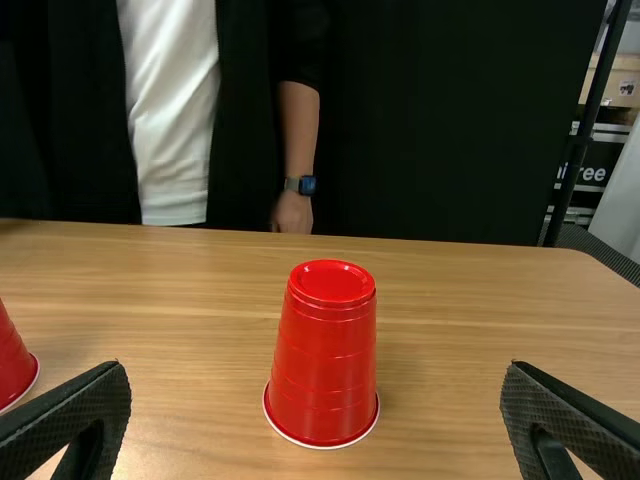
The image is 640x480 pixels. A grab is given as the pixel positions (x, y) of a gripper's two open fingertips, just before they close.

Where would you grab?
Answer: [[266, 316], [390, 328]]

